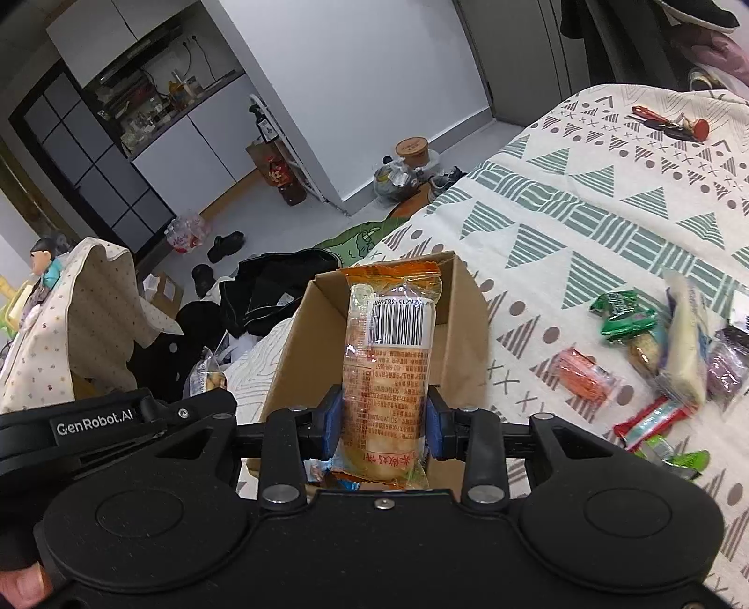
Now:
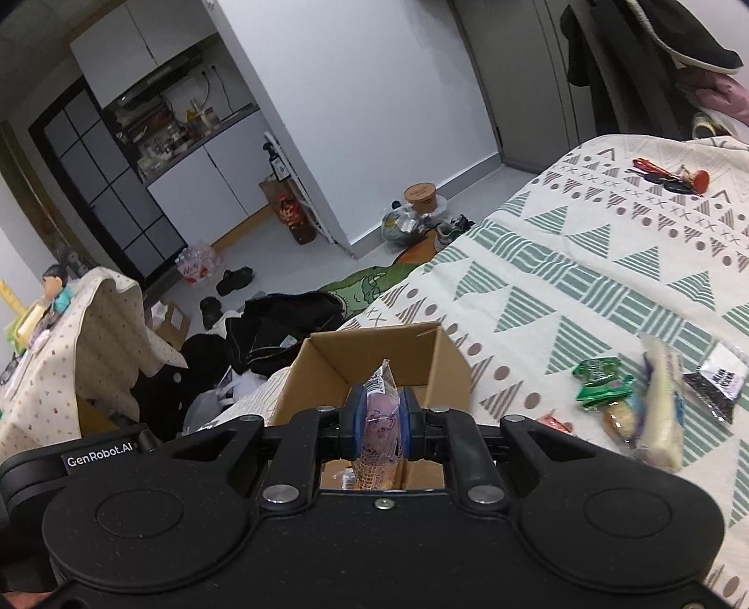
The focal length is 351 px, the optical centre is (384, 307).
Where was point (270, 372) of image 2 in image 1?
[269, 329]
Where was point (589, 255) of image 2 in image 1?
[595, 194]
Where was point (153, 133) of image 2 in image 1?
[135, 107]
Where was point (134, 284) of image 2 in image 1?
[124, 251]
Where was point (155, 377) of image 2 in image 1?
[151, 348]
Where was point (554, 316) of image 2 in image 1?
[565, 252]
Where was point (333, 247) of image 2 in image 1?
[324, 206]
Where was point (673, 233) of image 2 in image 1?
[677, 176]
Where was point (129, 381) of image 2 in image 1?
[125, 355]
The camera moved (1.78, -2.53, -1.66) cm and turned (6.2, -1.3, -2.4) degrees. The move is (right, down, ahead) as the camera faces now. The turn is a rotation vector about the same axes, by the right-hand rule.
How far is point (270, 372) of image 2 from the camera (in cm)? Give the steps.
Match in image 1: (269, 329)
Lens distortion: small
With the camera's turn undone = (269, 329) rotated by (-6.2, 1.3, 2.4) degrees = (275, 363)
Parallax in y = 363 − 372 = -9 px, too small to triangulate
Depth ≈ 92.5 cm
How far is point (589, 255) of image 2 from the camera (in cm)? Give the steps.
Match in image 1: (595, 194)
Lens distortion: too large to triangulate
Depth ≈ 39.6 cm
